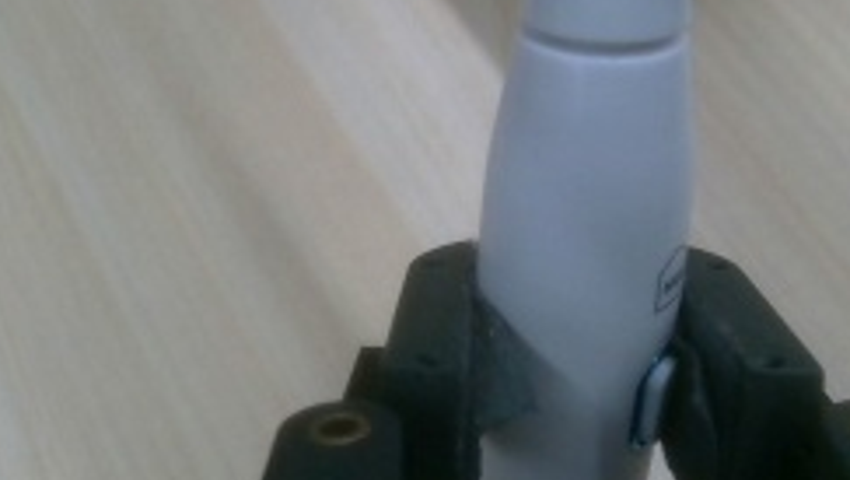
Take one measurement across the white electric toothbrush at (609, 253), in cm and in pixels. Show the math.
Real span ~ 2.3 cm
Edges: (479, 243), (682, 259)
Span in pixels = sqrt((682 - 479)**2 + (259 - 243)**2) = 204 px
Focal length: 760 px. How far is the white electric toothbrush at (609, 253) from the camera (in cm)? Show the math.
Distance from the camera = focal length * real span / span in pixels = 760 * 2.3 / 204 = 8.6 cm
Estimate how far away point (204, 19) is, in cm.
24.4
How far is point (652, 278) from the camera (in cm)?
8.5
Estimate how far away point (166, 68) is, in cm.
23.8
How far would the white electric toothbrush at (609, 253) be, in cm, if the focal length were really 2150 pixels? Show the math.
Distance from the camera = focal length * real span / span in pixels = 2150 * 2.3 / 204 = 24.2 cm
